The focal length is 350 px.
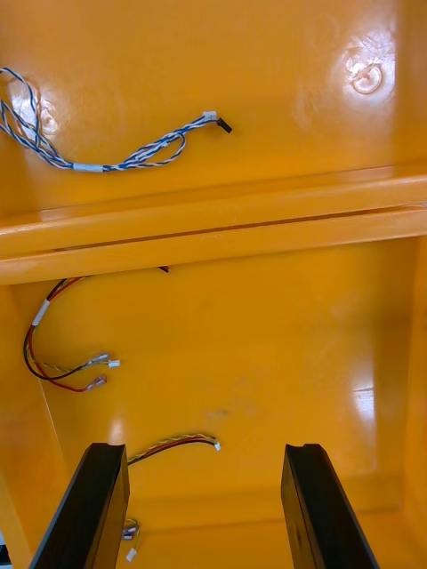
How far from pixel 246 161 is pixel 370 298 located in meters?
0.139

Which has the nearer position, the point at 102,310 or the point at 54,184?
the point at 54,184

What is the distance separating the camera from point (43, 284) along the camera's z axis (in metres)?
0.257

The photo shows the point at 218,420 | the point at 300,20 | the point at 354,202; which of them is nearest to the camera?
the point at 354,202

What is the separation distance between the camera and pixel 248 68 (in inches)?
8.70

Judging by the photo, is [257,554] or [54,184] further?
[257,554]

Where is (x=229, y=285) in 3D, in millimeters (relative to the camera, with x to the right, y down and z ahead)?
(17, 1, 261)

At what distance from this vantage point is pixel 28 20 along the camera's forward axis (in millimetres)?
212

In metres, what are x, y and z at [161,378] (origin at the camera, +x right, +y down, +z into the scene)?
(-0.036, 0.076, 0.282)

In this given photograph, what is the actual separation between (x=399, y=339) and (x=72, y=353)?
259mm

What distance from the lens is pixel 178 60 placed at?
0.718 ft

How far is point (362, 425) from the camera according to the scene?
30.0cm

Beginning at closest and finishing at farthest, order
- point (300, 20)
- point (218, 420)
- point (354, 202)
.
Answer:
point (354, 202), point (300, 20), point (218, 420)

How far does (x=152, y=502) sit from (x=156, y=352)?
15.3 cm

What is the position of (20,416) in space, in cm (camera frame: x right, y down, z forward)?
(-13.6, 9.7, 25.4)

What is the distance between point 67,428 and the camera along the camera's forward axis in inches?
11.55

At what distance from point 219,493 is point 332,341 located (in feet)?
0.572

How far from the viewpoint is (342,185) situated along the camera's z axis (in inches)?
7.19

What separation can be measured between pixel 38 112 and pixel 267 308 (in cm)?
20.7

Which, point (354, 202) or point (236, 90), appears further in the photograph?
point (236, 90)

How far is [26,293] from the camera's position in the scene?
0.849ft

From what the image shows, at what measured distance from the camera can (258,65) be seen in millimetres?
221

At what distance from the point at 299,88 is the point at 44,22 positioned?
6.42 inches
